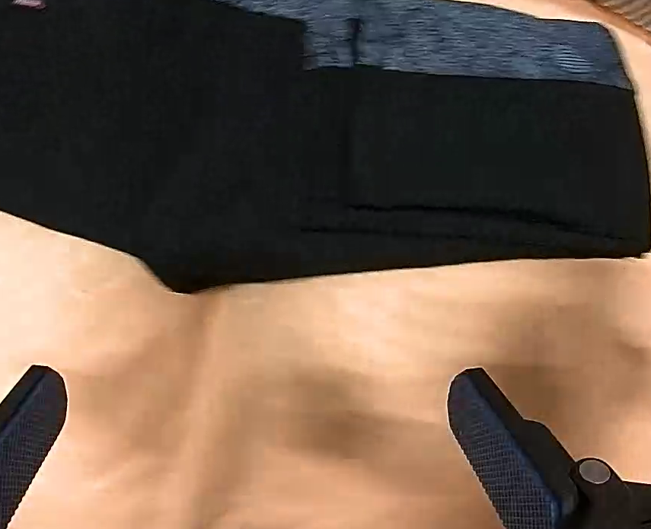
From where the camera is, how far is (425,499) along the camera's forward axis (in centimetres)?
26.8

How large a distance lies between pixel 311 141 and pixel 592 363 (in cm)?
23.9

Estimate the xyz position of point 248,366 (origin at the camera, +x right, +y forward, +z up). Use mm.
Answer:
(-43, 267, -60)

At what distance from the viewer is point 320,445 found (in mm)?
267

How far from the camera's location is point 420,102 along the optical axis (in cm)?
26.6

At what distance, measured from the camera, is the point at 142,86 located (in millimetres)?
252

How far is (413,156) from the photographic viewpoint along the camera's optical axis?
0.883 ft

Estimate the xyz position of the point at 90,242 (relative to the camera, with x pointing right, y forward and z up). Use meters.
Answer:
(-0.137, 0.251, 0.012)

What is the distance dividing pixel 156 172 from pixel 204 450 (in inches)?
6.57

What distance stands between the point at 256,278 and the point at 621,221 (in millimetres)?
247

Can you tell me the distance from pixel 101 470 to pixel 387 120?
27.5 centimetres

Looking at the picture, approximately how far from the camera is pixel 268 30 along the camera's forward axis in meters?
0.277

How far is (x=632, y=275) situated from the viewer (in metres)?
0.293

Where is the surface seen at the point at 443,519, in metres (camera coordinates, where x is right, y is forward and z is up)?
(0.082, 0.270, -0.166)

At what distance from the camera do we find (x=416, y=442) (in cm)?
26.7

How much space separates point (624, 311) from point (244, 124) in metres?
0.290

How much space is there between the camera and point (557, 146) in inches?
10.42

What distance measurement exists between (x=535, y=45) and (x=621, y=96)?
0.244ft
